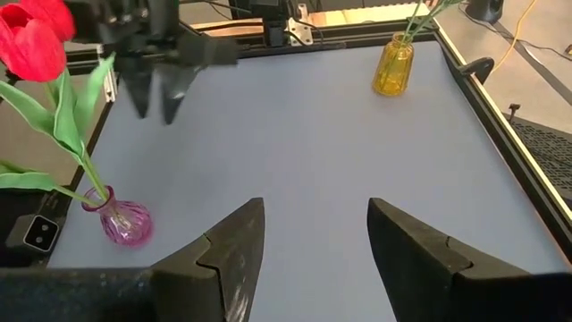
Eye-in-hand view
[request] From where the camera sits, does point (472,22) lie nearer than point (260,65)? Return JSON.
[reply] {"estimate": false}
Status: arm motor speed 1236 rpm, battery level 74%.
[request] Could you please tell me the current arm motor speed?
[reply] The arm motor speed is currently 1236 rpm.
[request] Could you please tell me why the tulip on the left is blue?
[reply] The tulip on the left is actually red, not blue.
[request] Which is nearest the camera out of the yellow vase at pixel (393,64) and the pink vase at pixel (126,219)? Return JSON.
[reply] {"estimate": "pink vase"}
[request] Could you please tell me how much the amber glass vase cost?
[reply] Sorry, I can't tell its price.
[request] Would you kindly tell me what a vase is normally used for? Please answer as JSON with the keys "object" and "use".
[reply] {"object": "vase", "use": "holding flowers"}
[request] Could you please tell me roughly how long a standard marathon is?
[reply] About 42.2 kilometres.
